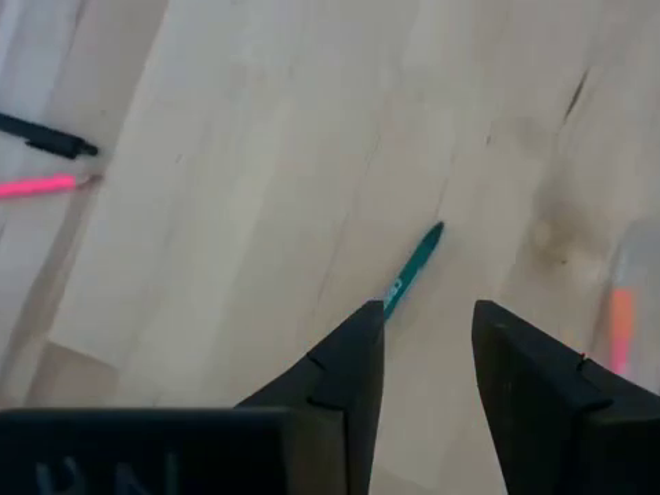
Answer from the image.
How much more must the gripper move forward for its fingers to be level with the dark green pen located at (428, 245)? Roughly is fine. The dark green pen located at (428, 245): 0.13 m.
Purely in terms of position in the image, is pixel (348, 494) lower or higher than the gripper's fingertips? In the image, pixel (348, 494) appears lower than the gripper's fingertips.
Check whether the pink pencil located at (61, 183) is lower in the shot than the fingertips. No.
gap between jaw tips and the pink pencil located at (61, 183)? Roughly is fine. Looks like 0.25 m.
